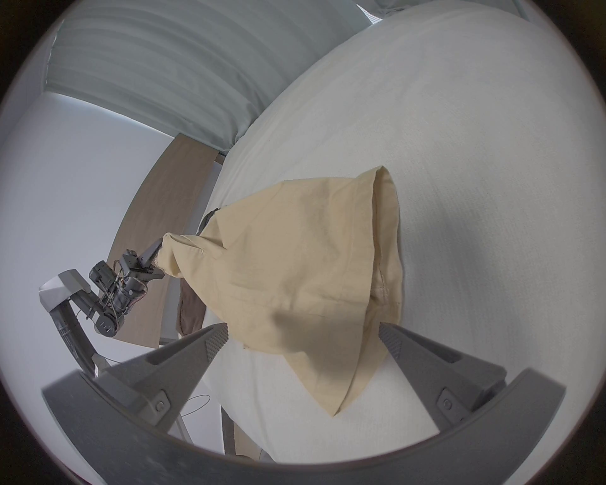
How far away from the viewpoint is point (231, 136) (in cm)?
111.0

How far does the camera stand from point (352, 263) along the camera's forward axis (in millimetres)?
120

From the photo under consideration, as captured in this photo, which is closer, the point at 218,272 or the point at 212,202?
the point at 218,272

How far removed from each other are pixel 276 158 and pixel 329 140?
0.606 ft

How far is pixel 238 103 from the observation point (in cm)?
87.3

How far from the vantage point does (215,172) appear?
46.45 inches

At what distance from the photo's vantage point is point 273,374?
173 millimetres

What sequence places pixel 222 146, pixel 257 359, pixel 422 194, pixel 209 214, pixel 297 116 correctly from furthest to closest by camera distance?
1. pixel 222 146
2. pixel 209 214
3. pixel 297 116
4. pixel 257 359
5. pixel 422 194

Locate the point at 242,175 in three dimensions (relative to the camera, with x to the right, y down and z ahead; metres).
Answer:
(-0.225, -0.252, 0.564)

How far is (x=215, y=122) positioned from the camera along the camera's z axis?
0.982 meters

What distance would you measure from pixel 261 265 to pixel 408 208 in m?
0.139

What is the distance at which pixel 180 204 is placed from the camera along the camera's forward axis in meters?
0.919

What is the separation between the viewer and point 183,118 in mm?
895

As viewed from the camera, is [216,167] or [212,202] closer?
[212,202]

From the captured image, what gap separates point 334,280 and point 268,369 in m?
0.168

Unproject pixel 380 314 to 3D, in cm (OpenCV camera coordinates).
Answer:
(5.7, 5.3, 10.8)

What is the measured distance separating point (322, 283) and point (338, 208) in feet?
0.223

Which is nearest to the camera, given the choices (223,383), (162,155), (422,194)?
(422,194)

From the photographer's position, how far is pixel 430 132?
0.119 meters

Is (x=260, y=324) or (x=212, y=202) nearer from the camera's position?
(x=260, y=324)

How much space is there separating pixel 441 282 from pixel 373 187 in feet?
0.302

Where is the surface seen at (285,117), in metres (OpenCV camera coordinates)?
(-0.058, -0.425, 0.470)

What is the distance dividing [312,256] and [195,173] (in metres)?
1.325
